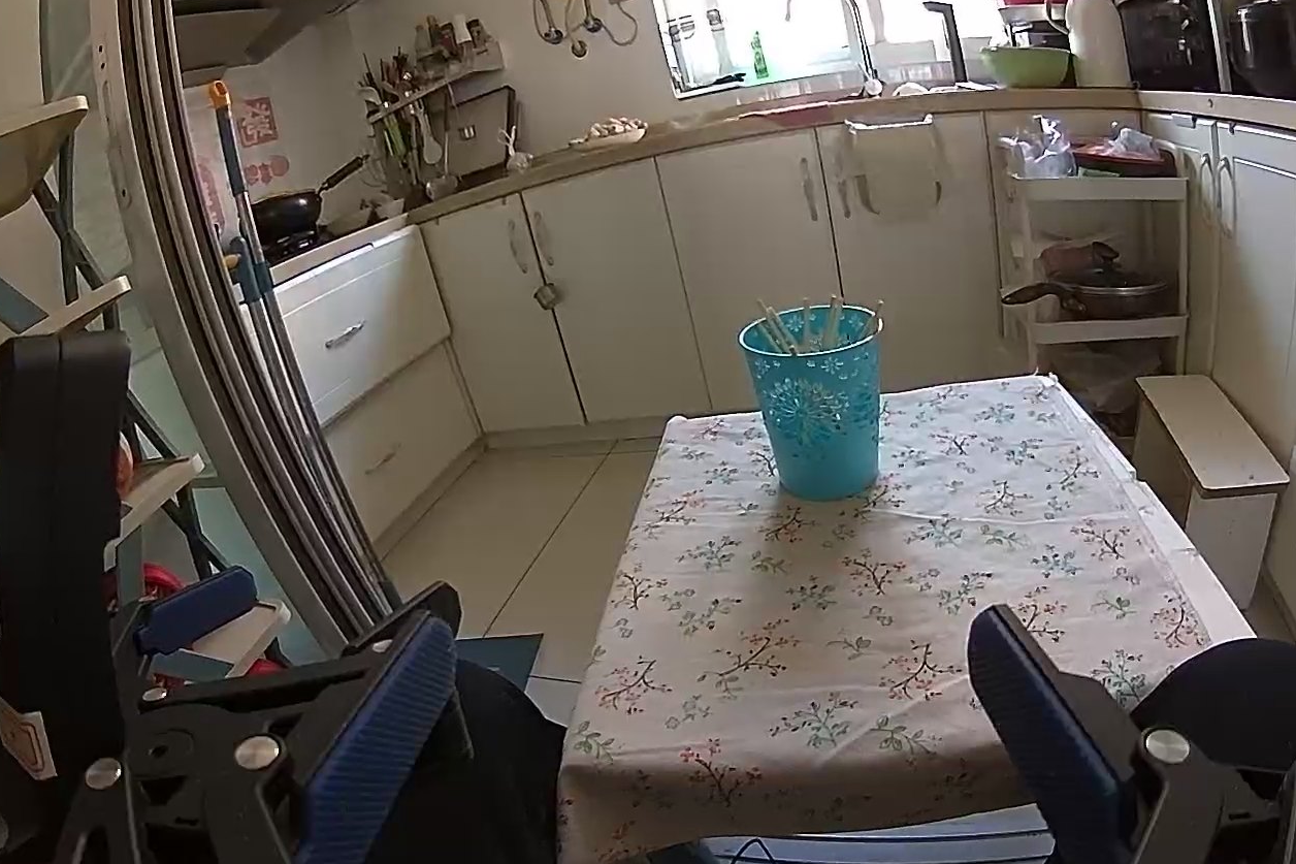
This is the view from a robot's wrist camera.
1. Is the turquoise perforated cup located at column 815, row 400 under 20 centimetres across?
A. Yes B. No
A
2. In camera depth, does carrying the small white stool located at column 1213, row 459 to the floral cloth located at column 865, row 625 take it farther from the lens or closer to the lens?
A. closer B. farther
A
3. Which way, left or right, should the small white stool located at column 1213, row 459 be dragged across the image to reach the floral cloth located at column 865, row 625?
A. left B. right
A
4. For a robot that picked up the turquoise perforated cup located at column 815, row 400, which way would it carry it to reach the small white stool located at column 1213, row 459, left or right in the frame?
A. left B. right
B
5. Which is it in the photo: is the small white stool located at column 1213, row 459 up or down from the floral cloth located at column 865, row 625?
A. down B. up
B
6. which way does the turquoise perforated cup located at column 815, row 400 move in the image to get to the floral cloth located at column 865, row 625, up or down?
A. down B. up
A
